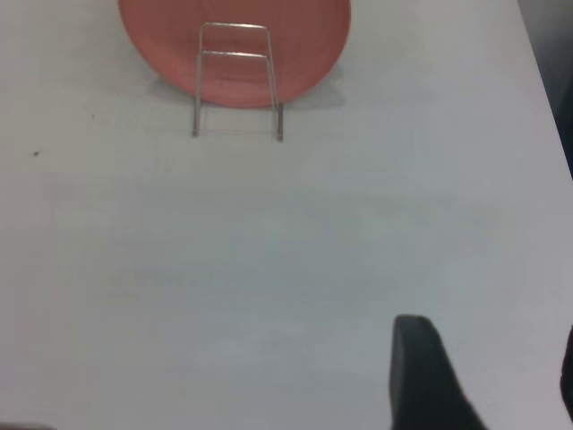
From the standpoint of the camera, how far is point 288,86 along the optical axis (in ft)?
1.810

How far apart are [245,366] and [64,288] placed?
165 millimetres

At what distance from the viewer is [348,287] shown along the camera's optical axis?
47.0 centimetres

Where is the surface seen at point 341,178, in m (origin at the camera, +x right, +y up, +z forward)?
(0.058, 0.040, 0.528)

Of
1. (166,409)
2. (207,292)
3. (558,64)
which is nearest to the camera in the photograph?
(166,409)

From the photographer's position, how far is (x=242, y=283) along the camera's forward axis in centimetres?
46.6

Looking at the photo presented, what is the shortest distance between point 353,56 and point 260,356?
35.9cm

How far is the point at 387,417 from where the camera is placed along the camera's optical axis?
0.416 m

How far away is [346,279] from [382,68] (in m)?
0.265

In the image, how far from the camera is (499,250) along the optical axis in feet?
1.629

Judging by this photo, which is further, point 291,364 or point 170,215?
point 170,215

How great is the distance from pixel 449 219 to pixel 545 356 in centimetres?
14.0

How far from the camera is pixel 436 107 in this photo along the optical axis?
1.914ft

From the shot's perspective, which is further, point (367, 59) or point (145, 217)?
point (367, 59)

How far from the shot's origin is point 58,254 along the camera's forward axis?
471 millimetres

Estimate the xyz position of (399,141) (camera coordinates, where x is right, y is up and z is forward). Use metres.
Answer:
(0.120, 0.079, 0.556)

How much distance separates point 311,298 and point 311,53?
24.2 cm

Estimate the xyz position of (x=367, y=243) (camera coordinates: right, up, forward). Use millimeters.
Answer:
(78, -21, 493)

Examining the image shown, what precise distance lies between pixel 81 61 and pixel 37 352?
1.051 ft

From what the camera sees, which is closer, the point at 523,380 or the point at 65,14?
the point at 523,380

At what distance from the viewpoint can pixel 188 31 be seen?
0.527 m

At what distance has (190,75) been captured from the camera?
1.783 feet

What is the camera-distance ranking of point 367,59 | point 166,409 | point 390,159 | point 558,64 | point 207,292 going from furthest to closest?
point 558,64 > point 367,59 > point 390,159 > point 207,292 > point 166,409
